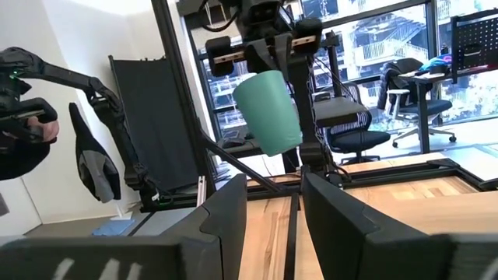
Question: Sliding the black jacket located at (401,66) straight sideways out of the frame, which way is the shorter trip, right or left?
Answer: right

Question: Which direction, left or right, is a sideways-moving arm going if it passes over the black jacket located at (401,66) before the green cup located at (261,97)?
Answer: left

